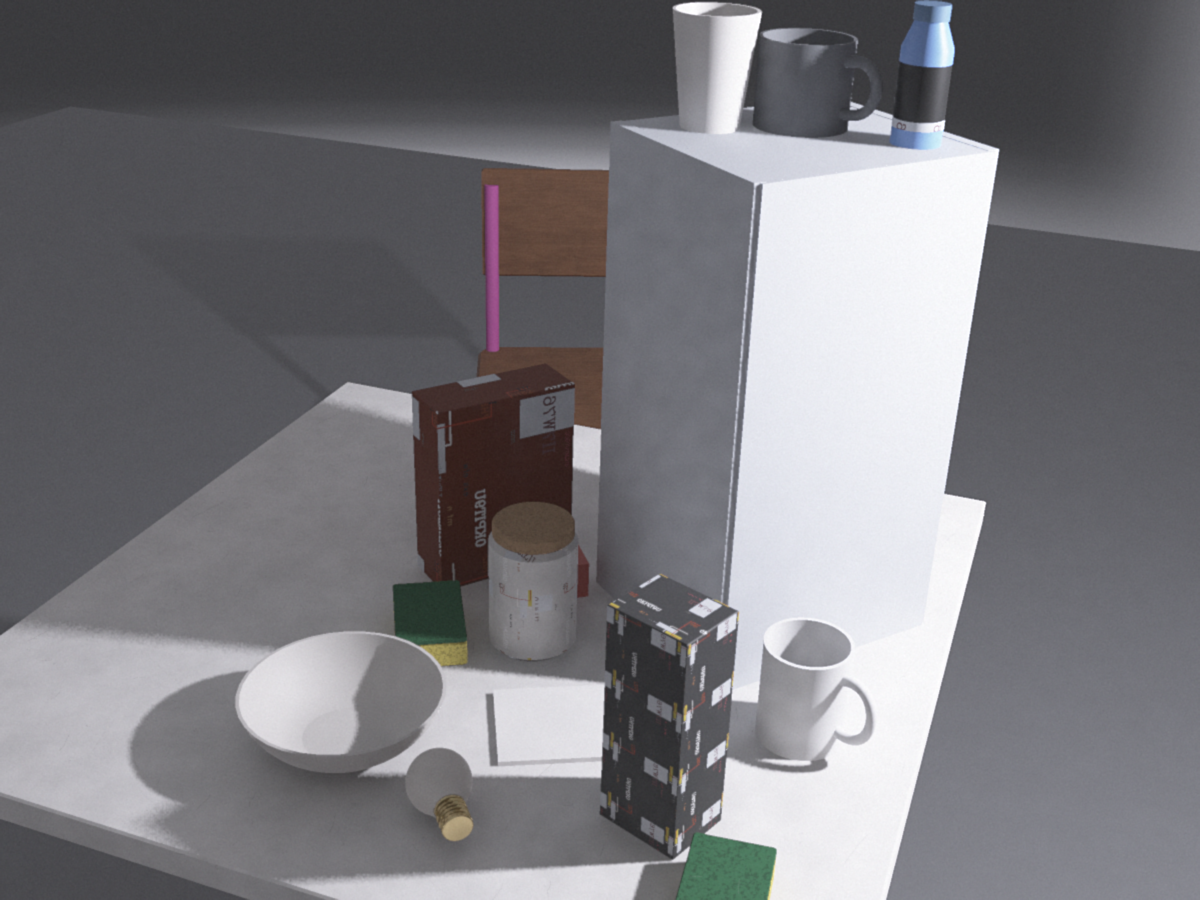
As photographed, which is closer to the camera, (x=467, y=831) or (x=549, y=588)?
(x=467, y=831)

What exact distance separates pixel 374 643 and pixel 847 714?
43.8 cm

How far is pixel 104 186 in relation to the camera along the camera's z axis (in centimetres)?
557.1

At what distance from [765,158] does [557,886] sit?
1.982 ft

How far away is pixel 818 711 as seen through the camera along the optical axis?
1.173 metres

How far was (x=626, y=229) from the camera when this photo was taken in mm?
1246

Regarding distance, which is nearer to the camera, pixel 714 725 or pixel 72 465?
pixel 714 725

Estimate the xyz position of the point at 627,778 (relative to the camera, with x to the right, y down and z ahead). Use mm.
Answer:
(22, 260, 1087)

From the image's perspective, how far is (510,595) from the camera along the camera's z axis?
1282 millimetres

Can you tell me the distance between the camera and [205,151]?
6.102m

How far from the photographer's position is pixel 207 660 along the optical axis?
4.276 ft

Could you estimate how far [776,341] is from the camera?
1.136m

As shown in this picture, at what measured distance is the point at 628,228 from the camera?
48.92 inches

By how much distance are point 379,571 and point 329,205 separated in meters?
4.201

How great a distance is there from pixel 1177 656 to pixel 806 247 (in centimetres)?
204.7

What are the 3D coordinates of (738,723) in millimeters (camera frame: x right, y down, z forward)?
(125, 247, 1240)

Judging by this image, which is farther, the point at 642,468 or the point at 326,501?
the point at 326,501
